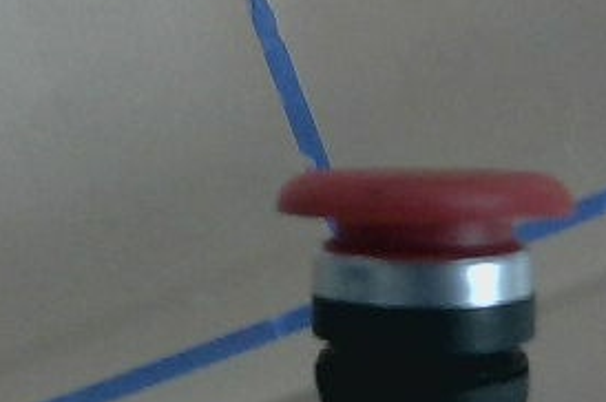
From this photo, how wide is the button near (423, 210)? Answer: Around 12 millimetres, I'd say.
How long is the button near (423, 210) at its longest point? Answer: My estimate is 39 millimetres.
